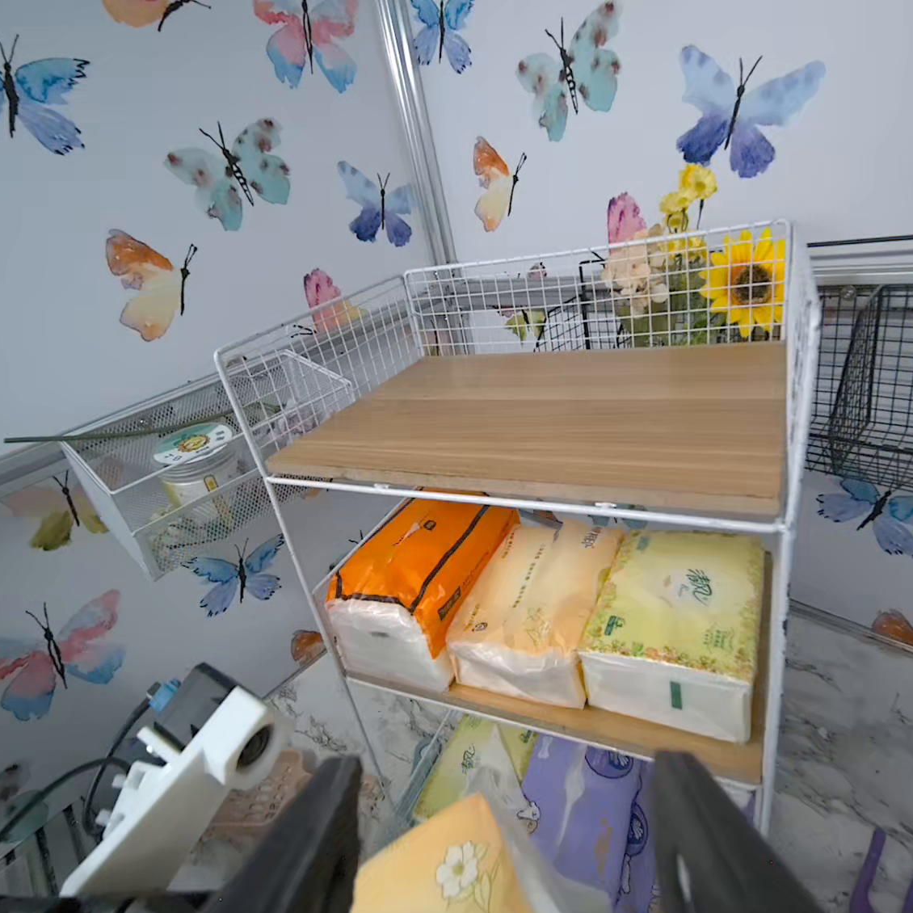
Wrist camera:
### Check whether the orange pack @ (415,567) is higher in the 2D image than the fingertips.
yes

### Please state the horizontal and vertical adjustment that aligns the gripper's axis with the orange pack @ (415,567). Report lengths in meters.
0.056 m to the left, 0.131 m down

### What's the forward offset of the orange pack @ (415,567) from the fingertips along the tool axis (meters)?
0.252 m

